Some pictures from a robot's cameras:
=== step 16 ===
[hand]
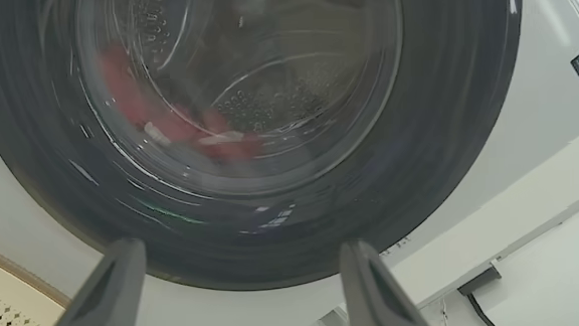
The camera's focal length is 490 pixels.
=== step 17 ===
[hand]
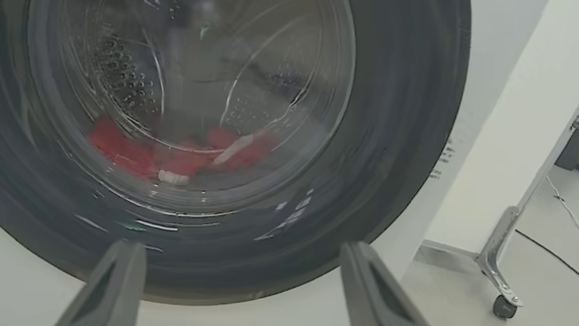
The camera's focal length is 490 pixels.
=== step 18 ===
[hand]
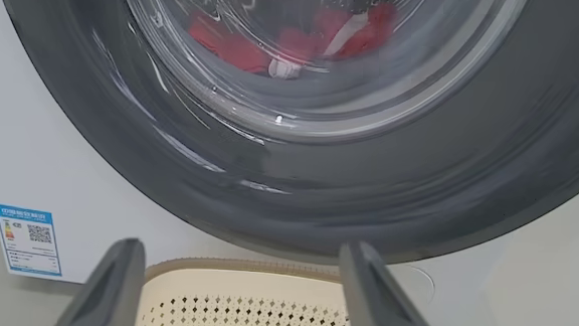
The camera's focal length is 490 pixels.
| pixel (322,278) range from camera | 50.6 centimeters |
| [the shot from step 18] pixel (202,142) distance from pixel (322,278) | 19.4 centimeters |
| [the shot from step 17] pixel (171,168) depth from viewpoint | 51.6 centimeters |
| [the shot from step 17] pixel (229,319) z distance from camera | 55.0 centimeters |
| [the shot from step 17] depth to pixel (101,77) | 47.9 centimeters |
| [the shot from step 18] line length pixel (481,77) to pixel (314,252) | 19.2 centimeters |
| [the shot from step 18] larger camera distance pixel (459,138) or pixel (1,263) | pixel (1,263) |
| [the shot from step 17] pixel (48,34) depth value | 42.3 centimeters |
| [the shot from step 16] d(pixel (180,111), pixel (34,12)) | 16.1 centimeters |
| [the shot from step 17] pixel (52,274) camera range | 49.9 centimeters |
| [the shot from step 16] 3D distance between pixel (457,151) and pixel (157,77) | 28.9 centimeters |
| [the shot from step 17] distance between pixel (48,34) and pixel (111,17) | 6.0 centimeters |
